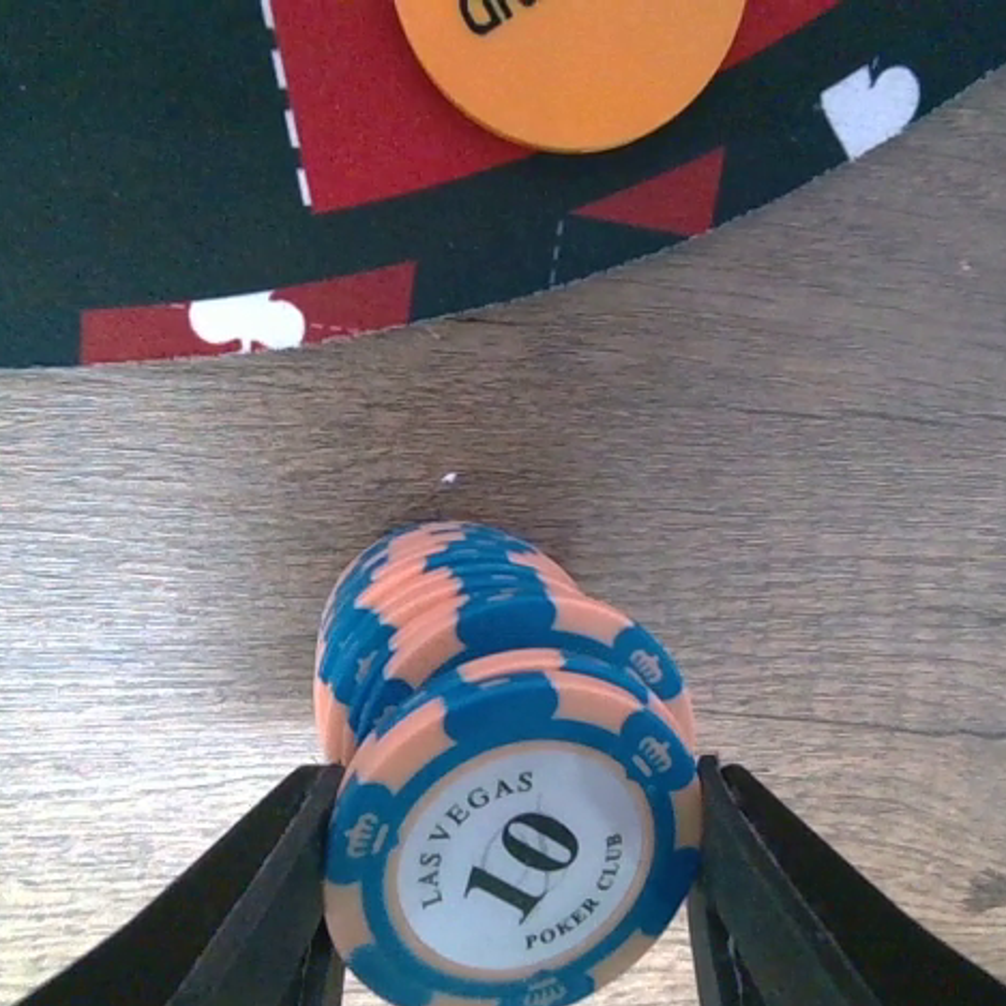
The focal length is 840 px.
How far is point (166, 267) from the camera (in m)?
0.114
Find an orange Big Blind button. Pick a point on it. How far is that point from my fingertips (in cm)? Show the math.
Where the fingertips would meet: at (518, 816), depth ≈ 9.5 cm
Orange Big Blind button: at (567, 76), depth ≈ 11.3 cm
Forward = object depth - fingertip depth = 11.3 - 9.5 = 1.8 cm
Right of the fingertips ≈ 0.7 cm
Down from the fingertips ≈ -9.4 cm
Total distance = √(forward² + right² + down²) = √(1.8² + 0.7² + (-9.4)²) = 9.6 cm
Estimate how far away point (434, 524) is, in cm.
12.4
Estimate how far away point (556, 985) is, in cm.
8.6
